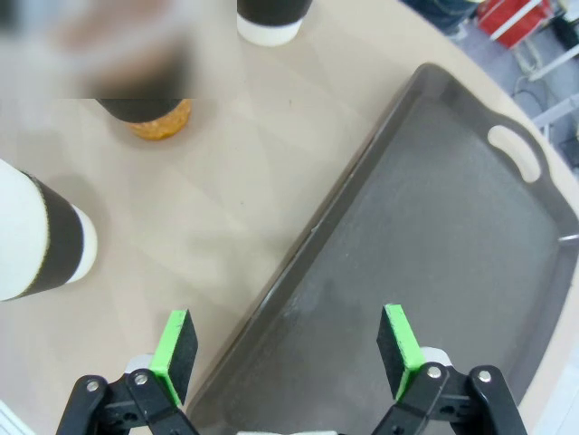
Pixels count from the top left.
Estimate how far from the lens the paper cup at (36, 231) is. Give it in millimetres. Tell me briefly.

In this image, the depth of the paper cup at (36, 231) is roughly 129 mm.

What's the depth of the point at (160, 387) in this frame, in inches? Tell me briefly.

Along the camera's viewing axis, the point at (160, 387) is 3.3 in out.

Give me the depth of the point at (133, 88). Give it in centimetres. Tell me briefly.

The depth of the point at (133, 88) is 14.6 cm.

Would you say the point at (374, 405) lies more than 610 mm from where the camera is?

no

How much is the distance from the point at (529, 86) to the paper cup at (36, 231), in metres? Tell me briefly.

The point at (529, 86) and the paper cup at (36, 231) are 2.254 m apart.

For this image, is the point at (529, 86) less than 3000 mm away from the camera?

yes

